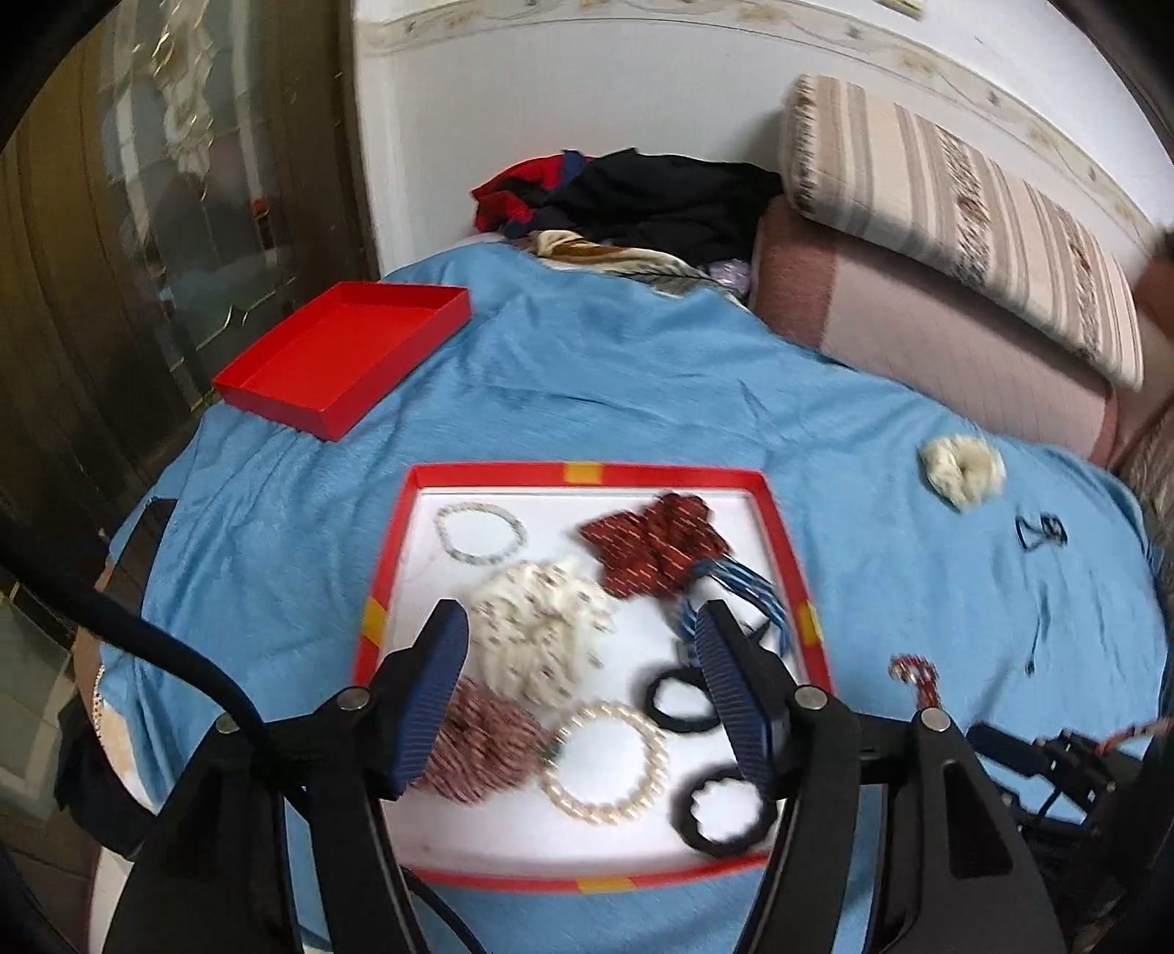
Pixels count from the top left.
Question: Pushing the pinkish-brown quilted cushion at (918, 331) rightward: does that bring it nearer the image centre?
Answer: No.

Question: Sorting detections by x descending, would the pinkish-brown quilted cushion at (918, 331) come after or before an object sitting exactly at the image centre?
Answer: Before.

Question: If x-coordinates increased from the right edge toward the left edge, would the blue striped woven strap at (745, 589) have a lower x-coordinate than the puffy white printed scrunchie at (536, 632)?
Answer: Yes.

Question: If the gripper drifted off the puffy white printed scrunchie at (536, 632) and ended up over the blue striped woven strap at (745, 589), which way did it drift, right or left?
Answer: Right.

